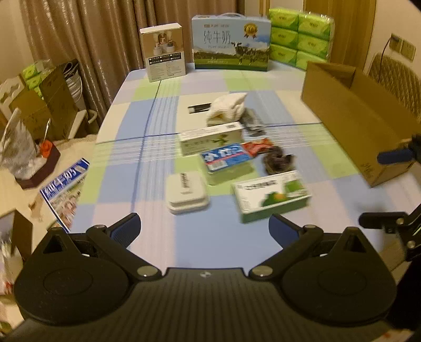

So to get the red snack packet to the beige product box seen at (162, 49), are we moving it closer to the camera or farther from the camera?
farther
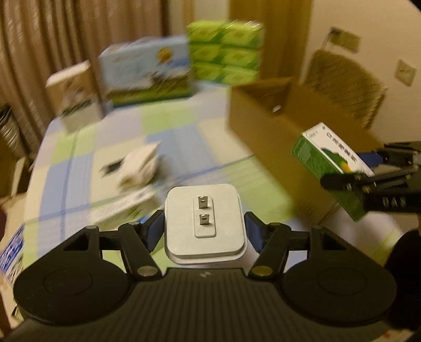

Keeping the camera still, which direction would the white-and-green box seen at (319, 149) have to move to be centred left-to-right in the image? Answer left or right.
left
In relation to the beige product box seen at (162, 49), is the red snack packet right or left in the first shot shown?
right
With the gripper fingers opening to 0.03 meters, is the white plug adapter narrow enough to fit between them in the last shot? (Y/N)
N
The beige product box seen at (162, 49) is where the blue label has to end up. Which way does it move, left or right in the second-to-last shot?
left
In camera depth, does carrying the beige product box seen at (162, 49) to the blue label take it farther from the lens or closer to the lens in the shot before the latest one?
closer
